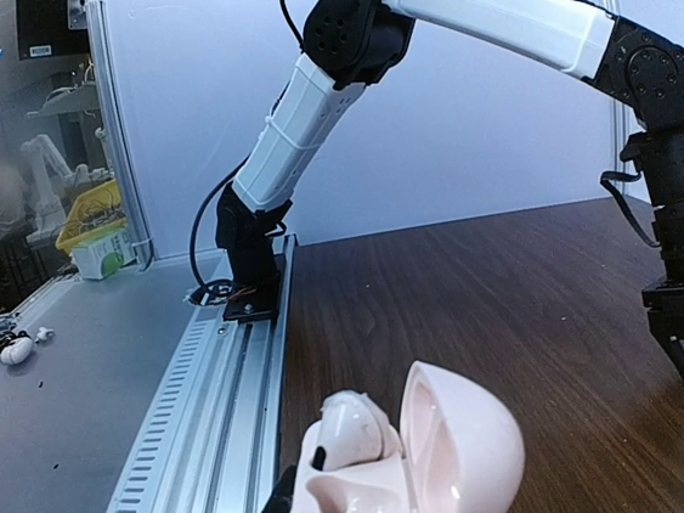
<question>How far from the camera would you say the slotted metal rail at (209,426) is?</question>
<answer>31.2 centimetres</answer>
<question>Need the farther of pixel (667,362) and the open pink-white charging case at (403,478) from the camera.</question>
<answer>pixel (667,362)</answer>
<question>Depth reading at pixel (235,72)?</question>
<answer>65.2 centimetres</answer>
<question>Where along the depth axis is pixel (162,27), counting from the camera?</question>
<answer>61.0 centimetres</answer>
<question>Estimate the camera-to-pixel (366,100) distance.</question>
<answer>68.7 centimetres</answer>
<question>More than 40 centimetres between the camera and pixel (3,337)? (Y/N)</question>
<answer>Y</answer>
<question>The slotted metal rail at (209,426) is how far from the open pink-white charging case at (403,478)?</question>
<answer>29.2 centimetres</answer>
